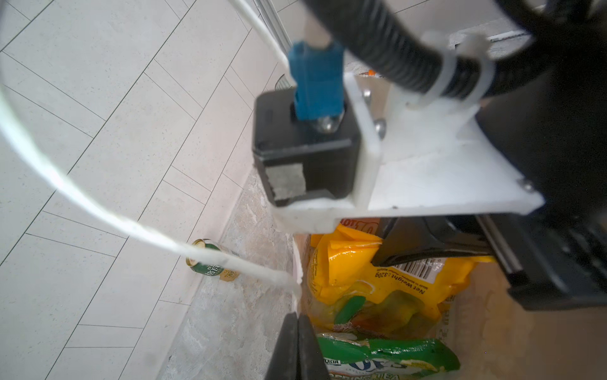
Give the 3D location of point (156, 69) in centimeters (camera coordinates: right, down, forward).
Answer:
(-29.7, -26.8, 46.0)

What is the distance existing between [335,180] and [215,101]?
606mm

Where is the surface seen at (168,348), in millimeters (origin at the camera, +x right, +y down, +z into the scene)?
(-315, 346, 536)

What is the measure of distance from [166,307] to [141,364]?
0.122 metres

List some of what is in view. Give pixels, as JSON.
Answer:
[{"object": "white cord handle", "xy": [98, 211]}]

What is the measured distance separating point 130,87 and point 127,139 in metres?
0.097

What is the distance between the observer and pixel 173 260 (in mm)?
527

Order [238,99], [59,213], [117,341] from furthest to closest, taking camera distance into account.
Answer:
[238,99], [117,341], [59,213]

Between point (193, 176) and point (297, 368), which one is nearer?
point (297, 368)

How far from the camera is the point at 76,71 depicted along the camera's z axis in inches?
14.52

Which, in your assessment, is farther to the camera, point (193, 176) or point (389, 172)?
point (193, 176)

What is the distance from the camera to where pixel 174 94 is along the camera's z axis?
1.619ft

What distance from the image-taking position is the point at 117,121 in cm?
41.9

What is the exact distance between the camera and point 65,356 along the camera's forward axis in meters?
0.393

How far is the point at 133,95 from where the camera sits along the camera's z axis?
434mm

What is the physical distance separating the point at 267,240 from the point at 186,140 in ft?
1.007

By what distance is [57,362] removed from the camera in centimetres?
38.5

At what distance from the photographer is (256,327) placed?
1.377 ft
